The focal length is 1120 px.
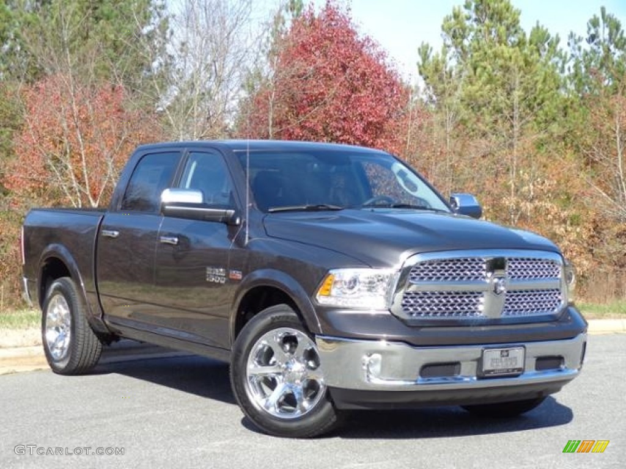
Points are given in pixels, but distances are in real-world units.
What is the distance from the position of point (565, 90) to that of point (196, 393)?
31.9 meters

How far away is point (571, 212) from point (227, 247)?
2232 centimetres

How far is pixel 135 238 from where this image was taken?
28.4 ft

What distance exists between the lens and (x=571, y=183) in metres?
29.6

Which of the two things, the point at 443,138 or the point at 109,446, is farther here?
the point at 443,138

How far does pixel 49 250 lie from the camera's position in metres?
9.85

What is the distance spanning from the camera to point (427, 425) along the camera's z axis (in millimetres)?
7598

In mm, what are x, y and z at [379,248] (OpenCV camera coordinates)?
(401, 82, 6723)

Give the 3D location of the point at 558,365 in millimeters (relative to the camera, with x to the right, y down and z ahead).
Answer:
(1565, 836, 7164)

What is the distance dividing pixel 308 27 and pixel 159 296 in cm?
1960

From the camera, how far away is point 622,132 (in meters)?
30.2

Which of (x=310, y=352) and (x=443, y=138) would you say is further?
(x=443, y=138)

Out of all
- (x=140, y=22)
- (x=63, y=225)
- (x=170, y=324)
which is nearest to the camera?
(x=170, y=324)

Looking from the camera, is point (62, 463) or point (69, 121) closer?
point (62, 463)

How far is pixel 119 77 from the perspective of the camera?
22.2 m

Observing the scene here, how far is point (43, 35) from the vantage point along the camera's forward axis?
24328 millimetres

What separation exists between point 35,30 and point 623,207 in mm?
15394

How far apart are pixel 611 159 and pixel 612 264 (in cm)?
278

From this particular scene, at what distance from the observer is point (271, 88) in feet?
71.3

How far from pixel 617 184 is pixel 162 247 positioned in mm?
23302

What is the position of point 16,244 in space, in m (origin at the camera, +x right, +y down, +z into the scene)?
(-6.13, 0.21, 23.22)

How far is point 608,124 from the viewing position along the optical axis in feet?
99.8

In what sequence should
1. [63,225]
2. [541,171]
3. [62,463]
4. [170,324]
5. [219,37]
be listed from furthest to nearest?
[541,171] > [219,37] > [63,225] > [170,324] > [62,463]
